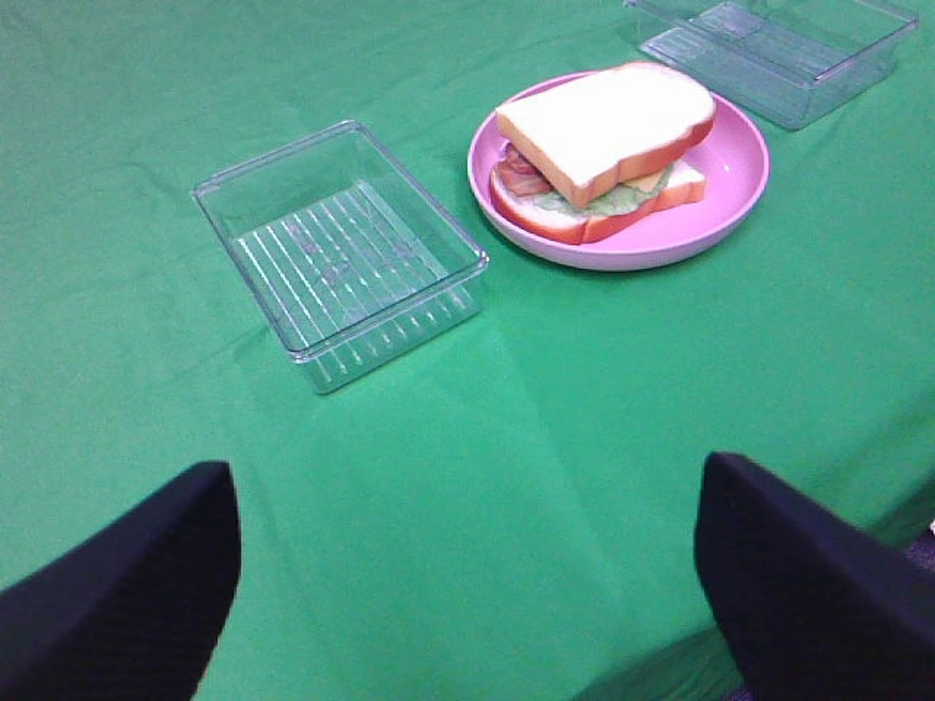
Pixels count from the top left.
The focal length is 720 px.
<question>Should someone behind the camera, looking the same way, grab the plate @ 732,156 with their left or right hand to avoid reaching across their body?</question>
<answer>right</answer>
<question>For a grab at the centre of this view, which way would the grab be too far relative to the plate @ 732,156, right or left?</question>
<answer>left</answer>
